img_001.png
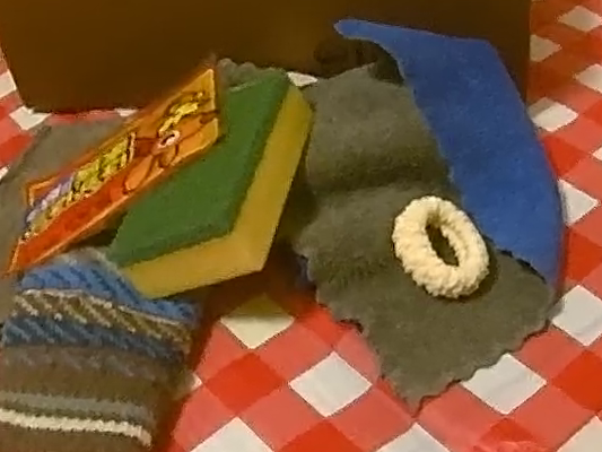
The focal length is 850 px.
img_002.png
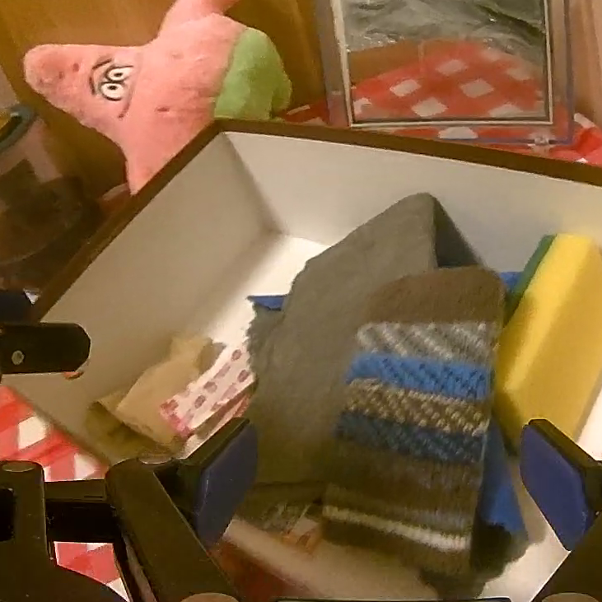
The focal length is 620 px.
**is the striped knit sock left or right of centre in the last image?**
right

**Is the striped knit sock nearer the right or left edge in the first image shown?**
left

